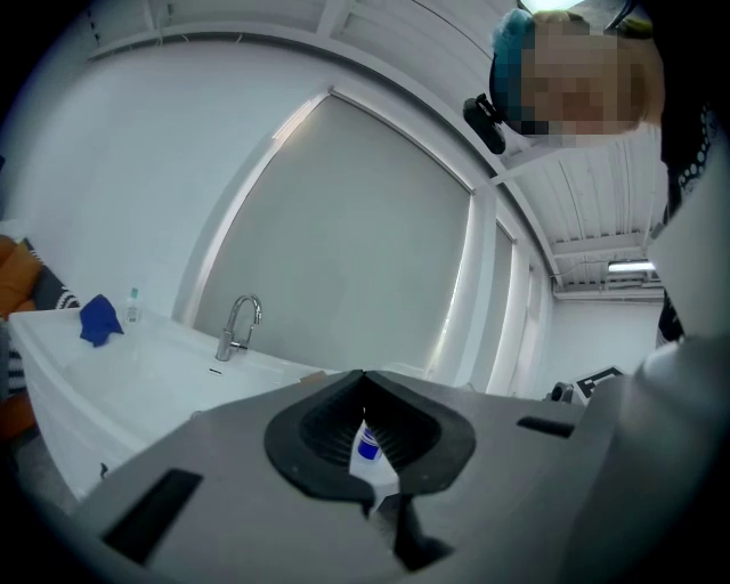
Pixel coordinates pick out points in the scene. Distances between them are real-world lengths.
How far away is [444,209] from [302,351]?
1477 mm

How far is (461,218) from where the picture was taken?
138.6 cm

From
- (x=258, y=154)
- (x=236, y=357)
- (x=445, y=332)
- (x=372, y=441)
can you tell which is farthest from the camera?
(x=445, y=332)

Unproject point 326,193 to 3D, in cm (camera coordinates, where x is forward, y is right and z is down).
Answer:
(88.6, -19.7, -53.8)

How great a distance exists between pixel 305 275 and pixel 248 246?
0.313 meters

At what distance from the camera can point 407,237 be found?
111.1 centimetres

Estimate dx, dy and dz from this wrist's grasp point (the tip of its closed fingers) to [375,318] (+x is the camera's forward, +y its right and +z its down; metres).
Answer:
(0.893, 0.074, 0.125)

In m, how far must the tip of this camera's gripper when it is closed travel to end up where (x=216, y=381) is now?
0.583

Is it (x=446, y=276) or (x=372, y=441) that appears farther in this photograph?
(x=446, y=276)

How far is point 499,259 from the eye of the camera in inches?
65.41

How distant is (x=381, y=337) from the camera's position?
1.018 m

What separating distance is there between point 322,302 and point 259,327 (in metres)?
0.333

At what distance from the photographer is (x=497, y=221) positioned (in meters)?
1.689

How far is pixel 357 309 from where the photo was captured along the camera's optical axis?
0.955m

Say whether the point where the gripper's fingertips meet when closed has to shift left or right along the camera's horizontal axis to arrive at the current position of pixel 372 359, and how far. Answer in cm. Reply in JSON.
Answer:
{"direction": "right", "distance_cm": 5.5}

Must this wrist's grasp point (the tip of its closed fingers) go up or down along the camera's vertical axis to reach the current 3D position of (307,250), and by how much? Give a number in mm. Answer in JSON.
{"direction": "up", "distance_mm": 249}

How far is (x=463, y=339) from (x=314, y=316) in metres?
1.060

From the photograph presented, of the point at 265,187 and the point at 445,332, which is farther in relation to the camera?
the point at 445,332

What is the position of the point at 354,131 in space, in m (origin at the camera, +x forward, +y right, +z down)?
(0.965, -0.054, -1.113)

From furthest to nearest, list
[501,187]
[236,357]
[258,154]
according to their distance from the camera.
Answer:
[501,187] → [258,154] → [236,357]

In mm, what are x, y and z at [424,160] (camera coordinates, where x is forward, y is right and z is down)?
(1229, 542, -1108)

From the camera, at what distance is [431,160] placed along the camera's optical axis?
1267mm

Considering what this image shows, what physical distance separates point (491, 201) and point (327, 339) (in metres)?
1.924

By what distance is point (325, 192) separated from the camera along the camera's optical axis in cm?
88.3

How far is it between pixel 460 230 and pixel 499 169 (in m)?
0.811

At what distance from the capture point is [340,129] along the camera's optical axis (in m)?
0.925

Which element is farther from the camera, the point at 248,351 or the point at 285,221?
the point at 285,221
